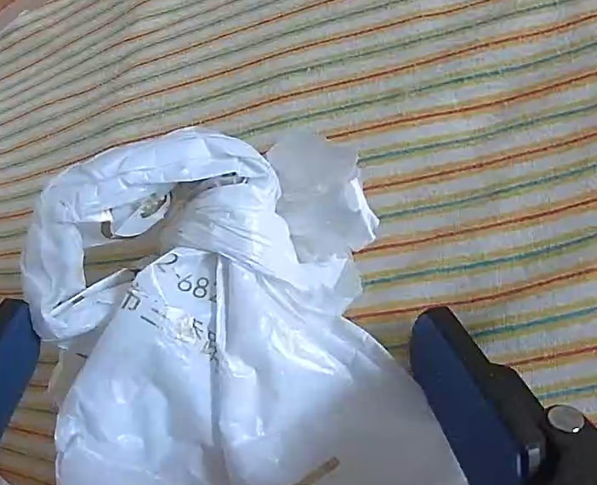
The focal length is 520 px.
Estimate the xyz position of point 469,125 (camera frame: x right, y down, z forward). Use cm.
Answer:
(4.8, -3.1, 13.7)

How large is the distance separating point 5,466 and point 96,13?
0.675 ft

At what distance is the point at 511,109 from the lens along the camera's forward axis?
13.3 centimetres

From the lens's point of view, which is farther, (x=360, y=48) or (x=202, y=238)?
(x=360, y=48)

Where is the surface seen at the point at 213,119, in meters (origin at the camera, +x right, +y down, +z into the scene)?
(-0.029, -0.041, 0.171)

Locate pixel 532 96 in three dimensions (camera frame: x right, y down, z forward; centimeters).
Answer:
(6.6, -3.8, 13.1)

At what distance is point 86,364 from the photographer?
10.3cm

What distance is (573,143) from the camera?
0.123 m

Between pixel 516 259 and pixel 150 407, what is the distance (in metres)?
0.091

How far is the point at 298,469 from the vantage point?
0.344 ft

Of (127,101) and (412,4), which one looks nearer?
(412,4)

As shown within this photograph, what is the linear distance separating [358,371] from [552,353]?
0.048 metres

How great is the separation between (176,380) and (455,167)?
8.8 centimetres

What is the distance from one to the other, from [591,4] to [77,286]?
0.526 ft

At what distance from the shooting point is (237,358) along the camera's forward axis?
0.350ft

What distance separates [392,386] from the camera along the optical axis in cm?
10.8

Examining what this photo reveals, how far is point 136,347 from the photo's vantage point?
0.103 meters

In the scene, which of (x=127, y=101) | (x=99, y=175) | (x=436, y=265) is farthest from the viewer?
(x=127, y=101)

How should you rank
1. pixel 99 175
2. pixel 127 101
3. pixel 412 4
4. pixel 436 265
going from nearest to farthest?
1. pixel 99 175
2. pixel 436 265
3. pixel 412 4
4. pixel 127 101

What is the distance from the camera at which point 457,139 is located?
0.137m

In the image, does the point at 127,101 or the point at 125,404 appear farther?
the point at 127,101

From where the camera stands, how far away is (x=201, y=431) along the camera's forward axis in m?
0.106

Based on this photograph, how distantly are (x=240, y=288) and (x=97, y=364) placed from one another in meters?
0.034
